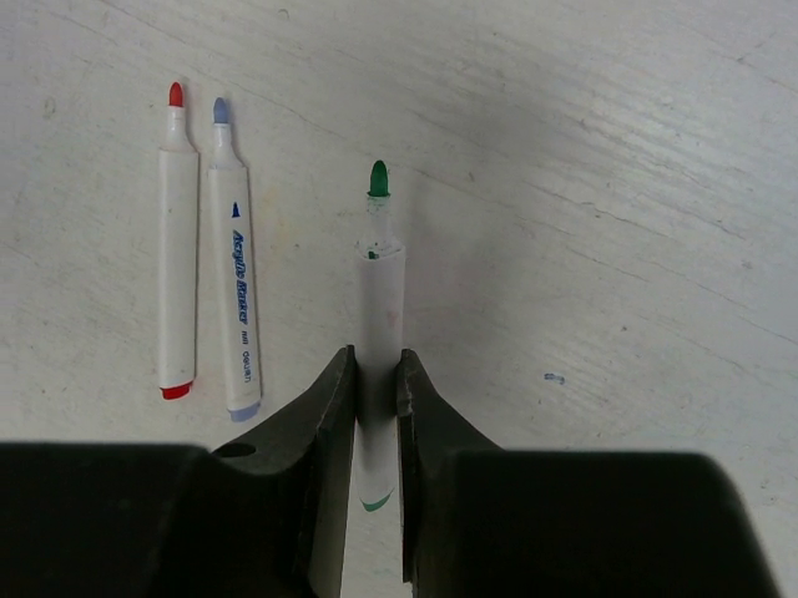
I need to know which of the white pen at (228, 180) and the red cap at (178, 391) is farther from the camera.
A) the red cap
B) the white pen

A)

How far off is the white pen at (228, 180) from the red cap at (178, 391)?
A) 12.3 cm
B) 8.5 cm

B)

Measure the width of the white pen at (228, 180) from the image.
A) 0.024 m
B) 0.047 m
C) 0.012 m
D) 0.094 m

C)

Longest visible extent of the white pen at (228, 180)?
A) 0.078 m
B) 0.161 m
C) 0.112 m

C)

